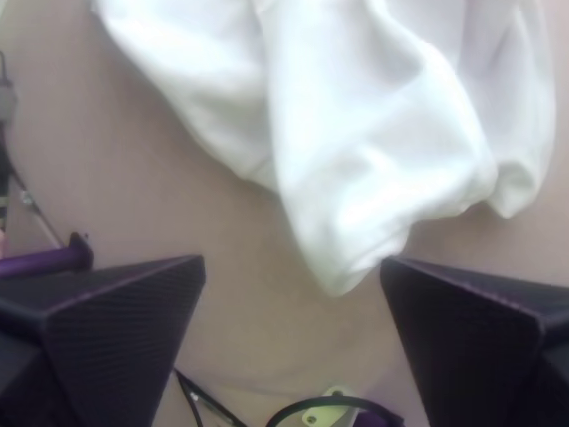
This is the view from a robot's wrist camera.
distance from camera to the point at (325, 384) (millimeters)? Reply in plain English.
About 244 mm.
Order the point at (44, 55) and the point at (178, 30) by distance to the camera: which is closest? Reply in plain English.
It's the point at (178, 30).
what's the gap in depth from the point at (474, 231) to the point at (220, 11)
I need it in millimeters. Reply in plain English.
41 mm.
